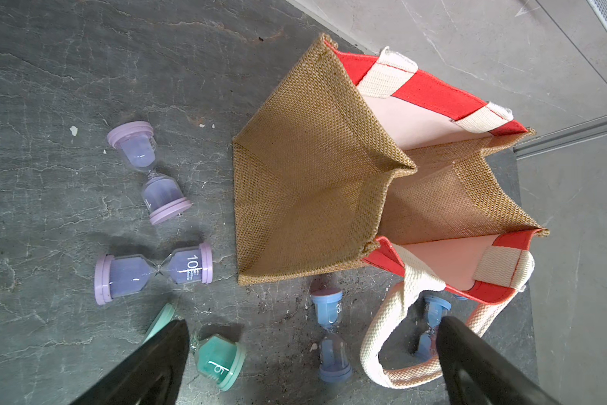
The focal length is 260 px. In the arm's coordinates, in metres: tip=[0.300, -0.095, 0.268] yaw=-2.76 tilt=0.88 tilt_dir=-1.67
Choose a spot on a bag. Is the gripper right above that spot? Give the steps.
Bag: at (363, 172)
Where the gripper would land: (209, 291)
Offset right in the picture ≈ 0.068 m
Offset up in the picture ≈ 0.087 m
Picture right, in the arm's axes = (cos(yaw), sin(yaw)) = (cos(-2.76), sin(-2.76)) = (-0.928, -0.372)
Picture up, in the arm's axes = (-sin(yaw), cos(yaw)) = (0.372, -0.928)
Move = offset right × picture right + offset up × picture up = 0.068 × (-0.928, -0.372) + 0.087 × (0.372, -0.928) = (-0.031, -0.106) m
Target = tip + move = (0.300, -0.095) + (-0.031, -0.106) = (0.269, -0.201) m
Length of the move = √((-0.031)² + (-0.106)²) = 0.110 m
Lined up (within 0.02 m)? 0.110 ≥ 0.02, so no
